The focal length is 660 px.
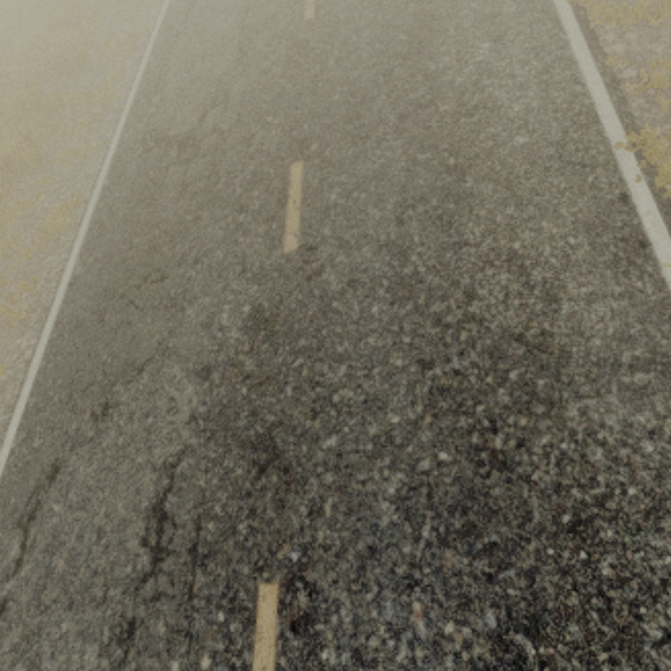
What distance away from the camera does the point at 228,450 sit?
6.29 meters

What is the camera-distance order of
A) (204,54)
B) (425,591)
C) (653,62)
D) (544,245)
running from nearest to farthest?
(425,591) → (544,245) → (653,62) → (204,54)

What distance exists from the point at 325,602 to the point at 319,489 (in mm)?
1010

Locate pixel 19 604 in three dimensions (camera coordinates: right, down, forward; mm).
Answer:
(-3099, 2637, 5874)

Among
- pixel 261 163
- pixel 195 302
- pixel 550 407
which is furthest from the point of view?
pixel 261 163

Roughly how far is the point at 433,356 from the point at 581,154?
3002 mm

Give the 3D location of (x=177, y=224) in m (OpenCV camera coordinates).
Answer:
(-2.26, -1.52, 9.17)

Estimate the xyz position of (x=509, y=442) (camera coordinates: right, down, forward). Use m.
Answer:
(1.39, 0.90, 5.58)

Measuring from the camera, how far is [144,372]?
7.42 metres

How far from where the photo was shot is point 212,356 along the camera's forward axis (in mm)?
7229

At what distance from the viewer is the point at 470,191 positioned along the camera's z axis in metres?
7.74

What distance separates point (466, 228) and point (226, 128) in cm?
482

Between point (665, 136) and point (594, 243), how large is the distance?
1.80 meters

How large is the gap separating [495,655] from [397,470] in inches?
64.6

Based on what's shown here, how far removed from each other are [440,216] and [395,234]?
0.52 metres

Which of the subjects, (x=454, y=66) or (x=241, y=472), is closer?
(x=241, y=472)

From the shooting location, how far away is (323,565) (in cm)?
525

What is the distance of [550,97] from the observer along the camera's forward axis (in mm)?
8473

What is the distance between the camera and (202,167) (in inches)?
391

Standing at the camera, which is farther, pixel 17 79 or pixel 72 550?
pixel 17 79

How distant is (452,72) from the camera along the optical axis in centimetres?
940

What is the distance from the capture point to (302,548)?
5389 mm

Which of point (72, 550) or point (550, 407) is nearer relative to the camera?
point (550, 407)
